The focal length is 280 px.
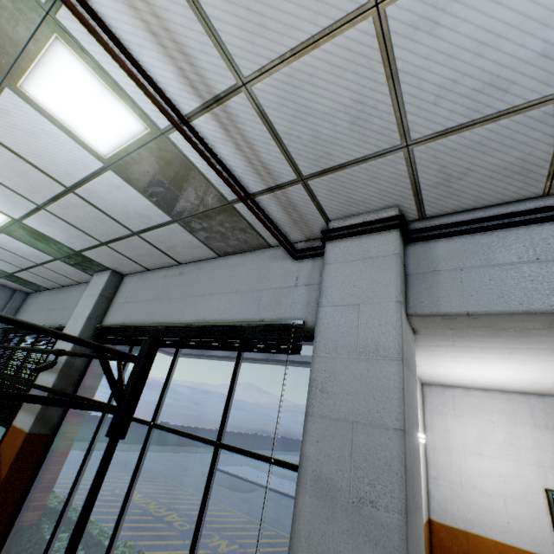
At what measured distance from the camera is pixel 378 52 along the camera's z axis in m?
1.60

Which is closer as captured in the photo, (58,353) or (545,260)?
(545,260)

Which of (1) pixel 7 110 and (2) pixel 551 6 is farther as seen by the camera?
(1) pixel 7 110

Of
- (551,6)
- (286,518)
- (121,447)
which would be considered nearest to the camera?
(551,6)

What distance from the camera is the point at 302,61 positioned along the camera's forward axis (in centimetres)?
170

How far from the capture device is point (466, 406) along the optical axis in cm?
418

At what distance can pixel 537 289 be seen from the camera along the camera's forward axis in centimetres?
196

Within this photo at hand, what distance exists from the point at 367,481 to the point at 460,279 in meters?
1.65

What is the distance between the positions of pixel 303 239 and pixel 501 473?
4.07m

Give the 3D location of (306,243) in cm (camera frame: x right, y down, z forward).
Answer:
(36, -40, 333)

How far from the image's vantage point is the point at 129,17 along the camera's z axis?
5.47ft

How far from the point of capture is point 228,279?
3.77 metres

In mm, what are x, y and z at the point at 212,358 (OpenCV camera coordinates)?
(-1244, 1578, 5344)

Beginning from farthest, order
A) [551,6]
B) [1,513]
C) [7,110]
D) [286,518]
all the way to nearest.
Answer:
1. [286,518]
2. [1,513]
3. [7,110]
4. [551,6]

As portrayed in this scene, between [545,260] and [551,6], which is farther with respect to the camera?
[545,260]

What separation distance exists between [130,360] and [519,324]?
335 cm

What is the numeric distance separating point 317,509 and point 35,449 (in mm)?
4615

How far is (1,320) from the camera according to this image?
1.81m

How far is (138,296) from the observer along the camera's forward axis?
4.82 metres

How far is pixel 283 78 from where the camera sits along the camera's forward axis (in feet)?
5.93

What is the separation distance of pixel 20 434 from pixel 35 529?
4.26 ft

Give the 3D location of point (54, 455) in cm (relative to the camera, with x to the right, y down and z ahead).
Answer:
(-344, 277, 430)

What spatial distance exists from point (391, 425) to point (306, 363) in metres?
2.39
